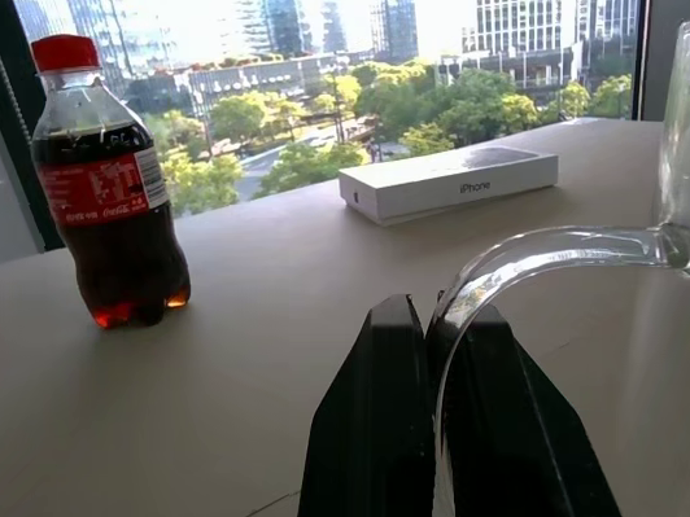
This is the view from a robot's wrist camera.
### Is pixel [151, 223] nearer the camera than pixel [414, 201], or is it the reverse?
Measured from the camera, the closer of pixel [151, 223] and pixel [414, 201] is pixel [151, 223].

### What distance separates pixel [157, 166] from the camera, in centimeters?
Looking through the camera, pixel [157, 166] is about 28.7 centimeters away.

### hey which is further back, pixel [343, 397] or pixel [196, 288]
Between pixel [343, 397] and pixel [196, 288], the object deeper in the scene is pixel [196, 288].

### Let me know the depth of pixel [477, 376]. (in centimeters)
Pixel [477, 376] sits 6.9 centimeters from the camera.

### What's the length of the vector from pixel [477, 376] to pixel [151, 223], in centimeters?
The segment joining pixel [477, 376] and pixel [151, 223] has a length of 24.7 centimeters.

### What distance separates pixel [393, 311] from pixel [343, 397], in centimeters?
The 3D distance between pixel [393, 311] and pixel [343, 397] comes to 1.7 centimeters.

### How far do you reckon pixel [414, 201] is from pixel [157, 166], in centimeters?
Pixel [157, 166] lies at a distance from pixel [414, 201] of about 20.2 centimeters.

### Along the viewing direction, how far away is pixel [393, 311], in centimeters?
From the viewpoint of this photo, pixel [393, 311] is 8.1 centimeters away.

